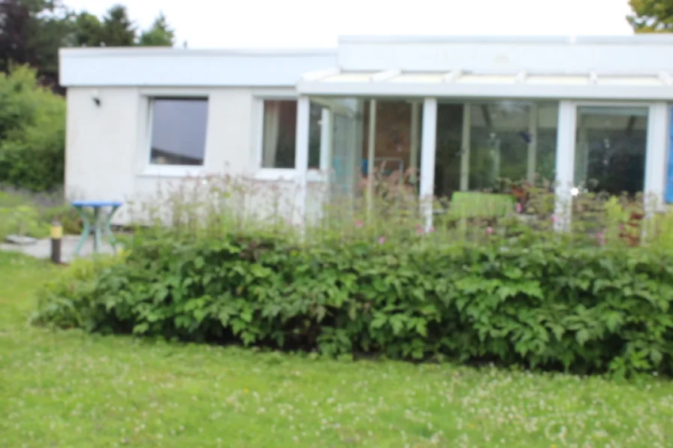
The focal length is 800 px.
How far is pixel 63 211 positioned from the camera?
48.8 ft

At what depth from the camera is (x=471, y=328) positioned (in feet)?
19.8

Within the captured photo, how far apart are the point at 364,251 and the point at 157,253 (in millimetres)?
1810

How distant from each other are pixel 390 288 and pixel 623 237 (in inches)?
71.5

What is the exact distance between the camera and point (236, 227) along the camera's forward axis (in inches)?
263

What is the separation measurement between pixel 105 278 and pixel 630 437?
4272 mm

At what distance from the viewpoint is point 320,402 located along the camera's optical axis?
499 cm

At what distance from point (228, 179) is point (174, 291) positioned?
114 cm

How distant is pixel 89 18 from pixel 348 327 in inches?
1507

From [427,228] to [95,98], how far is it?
35.0 feet

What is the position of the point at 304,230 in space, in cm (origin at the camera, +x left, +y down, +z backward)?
(26, 6, -661)

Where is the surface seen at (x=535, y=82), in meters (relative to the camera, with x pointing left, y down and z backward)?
(-2.56, -1.82, -10.27)

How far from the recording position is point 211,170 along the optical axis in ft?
48.5

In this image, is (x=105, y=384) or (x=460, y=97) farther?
(x=460, y=97)

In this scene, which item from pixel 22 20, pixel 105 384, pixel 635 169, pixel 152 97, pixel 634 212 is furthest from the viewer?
pixel 22 20

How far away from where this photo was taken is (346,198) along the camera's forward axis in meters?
6.75

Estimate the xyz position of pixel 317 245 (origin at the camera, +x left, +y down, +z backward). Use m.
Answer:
(0.15, 0.17, -6.43)

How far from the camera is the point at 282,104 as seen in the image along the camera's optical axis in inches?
575

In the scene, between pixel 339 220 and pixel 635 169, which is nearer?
pixel 339 220

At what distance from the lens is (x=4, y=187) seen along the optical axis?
17391mm

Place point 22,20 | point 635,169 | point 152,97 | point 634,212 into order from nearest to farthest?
point 634,212
point 635,169
point 152,97
point 22,20

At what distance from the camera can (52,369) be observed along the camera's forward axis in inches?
217

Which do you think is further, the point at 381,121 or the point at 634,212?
the point at 381,121
